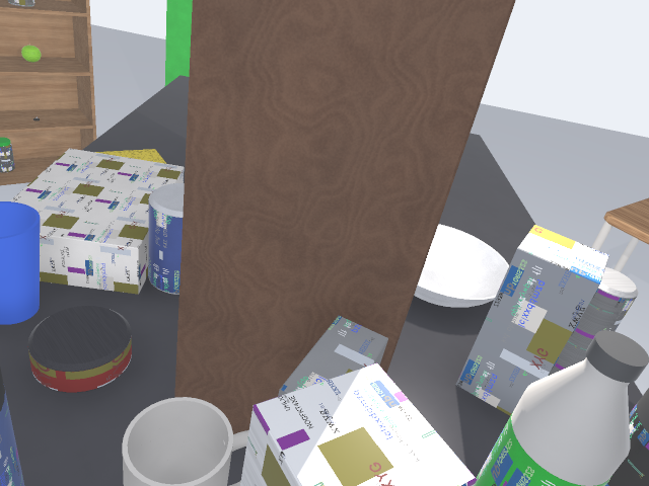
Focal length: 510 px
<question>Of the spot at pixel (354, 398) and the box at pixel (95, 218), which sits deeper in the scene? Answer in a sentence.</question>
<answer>I think the box at pixel (95, 218).</answer>
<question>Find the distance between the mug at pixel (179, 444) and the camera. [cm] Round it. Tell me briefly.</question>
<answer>Depth: 36 centimetres.</answer>
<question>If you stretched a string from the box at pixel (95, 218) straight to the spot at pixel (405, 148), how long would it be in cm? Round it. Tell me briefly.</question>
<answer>Around 41 centimetres, point to point.</answer>
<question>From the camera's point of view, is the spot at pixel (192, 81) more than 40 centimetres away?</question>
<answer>No.</answer>
